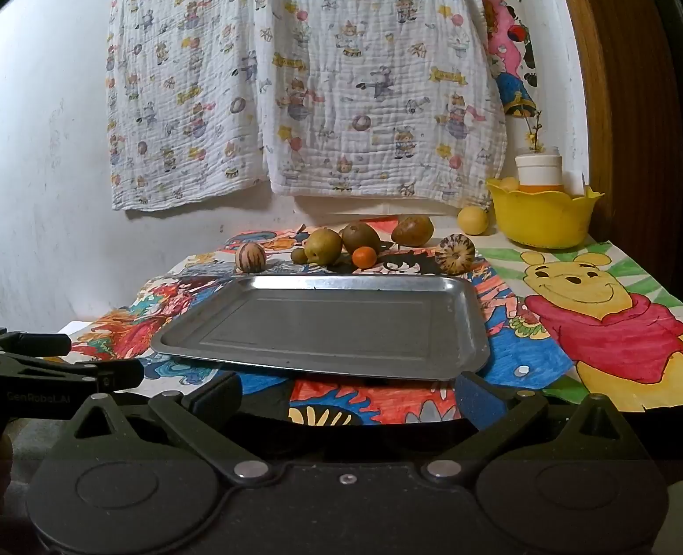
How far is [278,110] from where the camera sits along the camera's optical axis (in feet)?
1.83

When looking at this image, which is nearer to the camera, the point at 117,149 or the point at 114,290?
the point at 117,149

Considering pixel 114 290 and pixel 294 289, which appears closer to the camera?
pixel 294 289

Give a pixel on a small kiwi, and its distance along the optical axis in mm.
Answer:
(299, 255), 511 mm

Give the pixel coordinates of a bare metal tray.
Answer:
[327, 362]

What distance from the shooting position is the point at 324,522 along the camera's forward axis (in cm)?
4.0

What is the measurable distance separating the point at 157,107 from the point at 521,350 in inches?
34.37

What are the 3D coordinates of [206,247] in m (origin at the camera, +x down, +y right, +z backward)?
(-0.078, -0.337, -0.775)

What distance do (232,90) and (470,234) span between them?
1.861 feet

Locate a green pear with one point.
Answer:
(323, 246)

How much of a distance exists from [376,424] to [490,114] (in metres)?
0.56

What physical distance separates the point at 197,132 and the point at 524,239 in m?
0.71

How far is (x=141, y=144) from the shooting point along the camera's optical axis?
0.69 metres

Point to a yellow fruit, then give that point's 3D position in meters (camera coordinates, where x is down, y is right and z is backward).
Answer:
[472, 219], at (-0.108, 0.240, -0.565)

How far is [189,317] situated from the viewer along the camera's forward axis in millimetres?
336

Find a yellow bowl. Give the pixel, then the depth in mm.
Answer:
(542,218), 421 mm

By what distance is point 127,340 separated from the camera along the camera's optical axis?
1.085 feet

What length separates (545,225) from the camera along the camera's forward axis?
424 millimetres

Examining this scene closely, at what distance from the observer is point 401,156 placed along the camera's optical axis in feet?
1.93

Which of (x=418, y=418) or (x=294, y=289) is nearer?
(x=418, y=418)

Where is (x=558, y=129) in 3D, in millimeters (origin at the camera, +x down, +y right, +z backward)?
(-309, 436, -513)

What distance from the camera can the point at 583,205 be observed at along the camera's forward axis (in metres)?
0.39

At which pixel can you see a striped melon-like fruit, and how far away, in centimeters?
(250, 257), 48.8 centimeters
